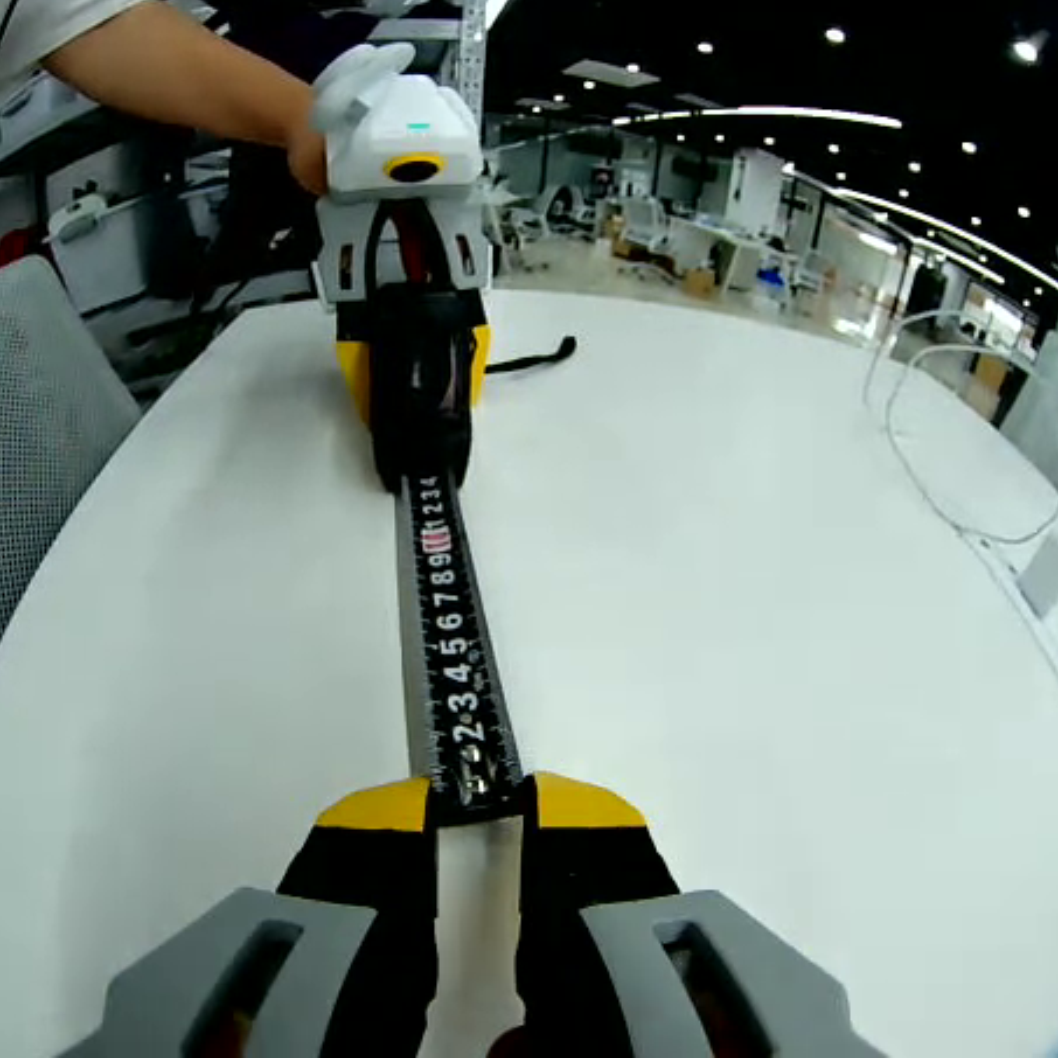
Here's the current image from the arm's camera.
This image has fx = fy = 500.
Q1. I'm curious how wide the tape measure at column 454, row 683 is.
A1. 2.8 cm

